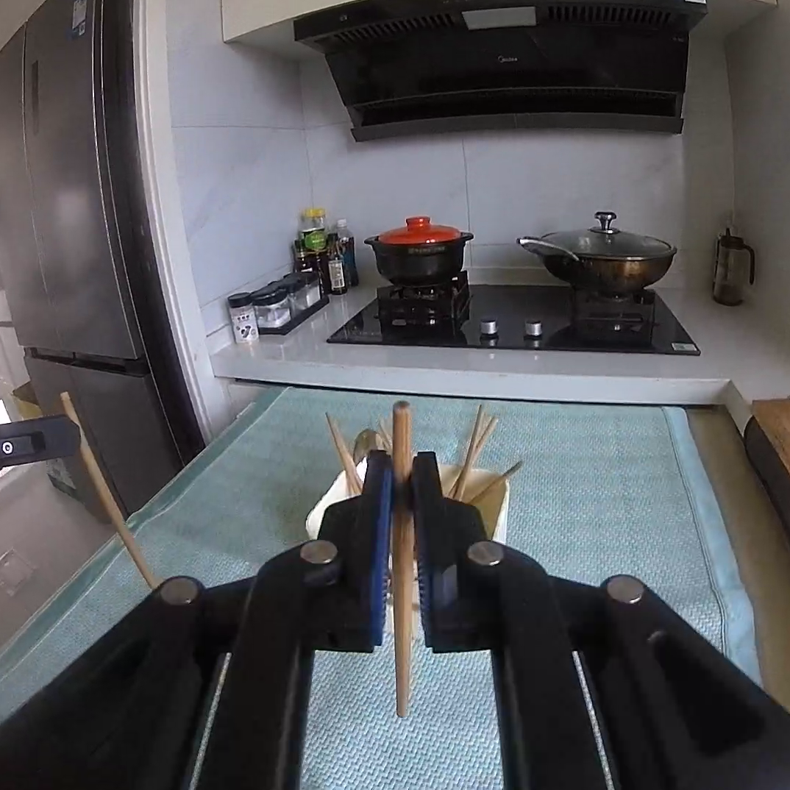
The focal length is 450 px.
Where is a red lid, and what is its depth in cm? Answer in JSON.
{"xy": [415, 233], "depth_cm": 99.3}
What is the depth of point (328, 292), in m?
1.293
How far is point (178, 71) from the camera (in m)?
0.749
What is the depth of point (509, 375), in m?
0.741
